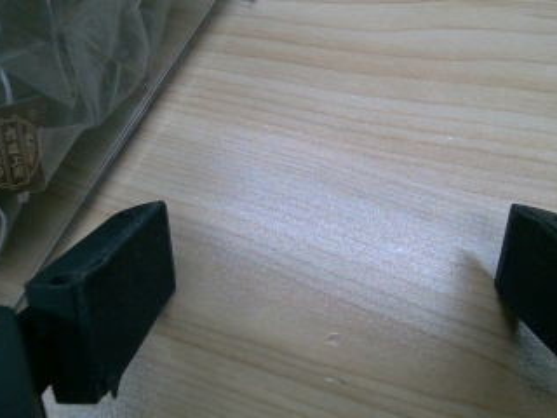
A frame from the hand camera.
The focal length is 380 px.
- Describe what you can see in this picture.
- Your two black gripper fingers are open over a pale wood-grain surface, with a clear container holding sheer mesh-like material and a brown tag at the upper left.
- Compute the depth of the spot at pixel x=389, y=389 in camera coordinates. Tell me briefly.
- Somewhere near 0.087m.
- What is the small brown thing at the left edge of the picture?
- A brown tag with pale markings
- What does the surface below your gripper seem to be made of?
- It seems to be made of light wood or a wood-look laminate.
